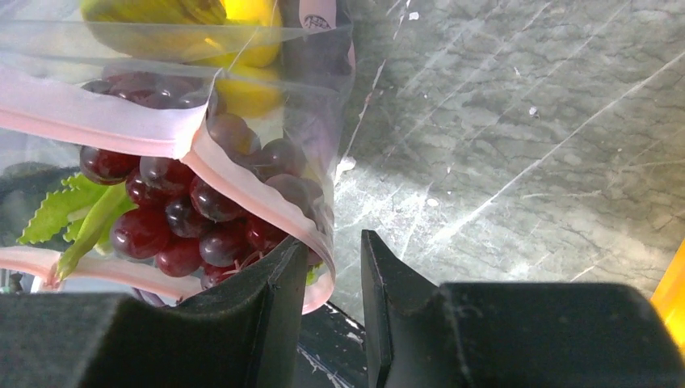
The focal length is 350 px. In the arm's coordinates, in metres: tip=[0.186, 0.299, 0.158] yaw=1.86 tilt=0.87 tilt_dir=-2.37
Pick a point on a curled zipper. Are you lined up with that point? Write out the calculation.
Curled zipper: at (242, 190)
Spot straight below the gripper: (335, 236)
Error right in the image ≈ -0.006 m
Error up in the image ≈ 0.024 m
Image right, in the arm's axes = (cos(yaw), sin(yaw)) = (cos(1.86), sin(1.86)) = (-0.285, 0.958)
Image up, in the arm's axes = (-sin(yaw), cos(yaw)) = (-0.958, -0.285)
Move = error right · image right + error up · image up = -0.006 · (-0.285, 0.958) + 0.024 · (-0.958, -0.285) = (-0.021, -0.013) m
Target = tip + move = (0.186, 0.299) + (-0.021, -0.013) = (0.165, 0.286) m
Distance to move = √((-0.021)² + (-0.013)²) = 0.025 m
Lined up (within 0.02 m)? 0.025 ≥ 0.02, so no
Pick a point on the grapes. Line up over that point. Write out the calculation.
Grapes: at (182, 218)
Spot straight below the gripper: (335, 236)
Error right in the image ≈ -0.048 m
Error up in the image ≈ 0.009 m
Image right, in the arm's axes = (cos(yaw), sin(yaw)) = (cos(1.86), sin(1.86)) = (-0.285, 0.958)
Image up, in the arm's axes = (-sin(yaw), cos(yaw)) = (-0.958, -0.285)
Move = error right · image right + error up · image up = -0.048 · (-0.285, 0.958) + 0.009 · (-0.958, -0.285) = (0.005, -0.049) m
Target = tip + move = (0.186, 0.299) + (0.005, -0.049) = (0.191, 0.250) m
Distance to move = √(0.005² + (-0.049)²) = 0.049 m
Lined up to begin with (within 0.02 m)? 0.049 ≥ 0.02, so no
